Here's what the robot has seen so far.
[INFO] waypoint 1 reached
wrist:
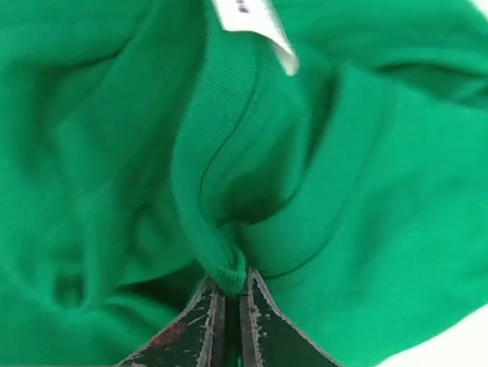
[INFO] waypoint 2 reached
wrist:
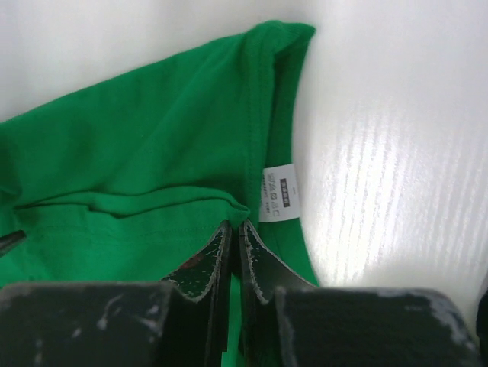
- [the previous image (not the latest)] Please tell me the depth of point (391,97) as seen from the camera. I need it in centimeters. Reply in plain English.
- Roughly 18.2 centimeters.
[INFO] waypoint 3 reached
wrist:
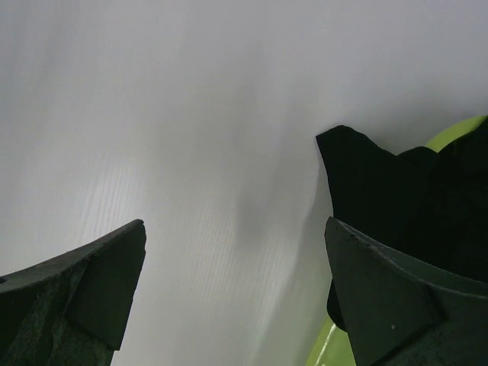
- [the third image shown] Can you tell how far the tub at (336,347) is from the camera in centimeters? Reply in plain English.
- The camera is 26.2 centimeters from the tub at (336,347).
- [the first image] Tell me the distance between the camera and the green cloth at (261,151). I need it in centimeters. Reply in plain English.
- It's about 15.6 centimeters away.
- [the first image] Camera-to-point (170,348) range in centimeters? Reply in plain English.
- Maybe 8.3 centimeters.
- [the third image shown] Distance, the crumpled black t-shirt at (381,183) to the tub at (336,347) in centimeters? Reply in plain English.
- approx 15.7 centimeters
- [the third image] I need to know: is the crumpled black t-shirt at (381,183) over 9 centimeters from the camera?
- Yep
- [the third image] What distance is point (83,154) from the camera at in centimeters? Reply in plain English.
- Around 30.3 centimeters.
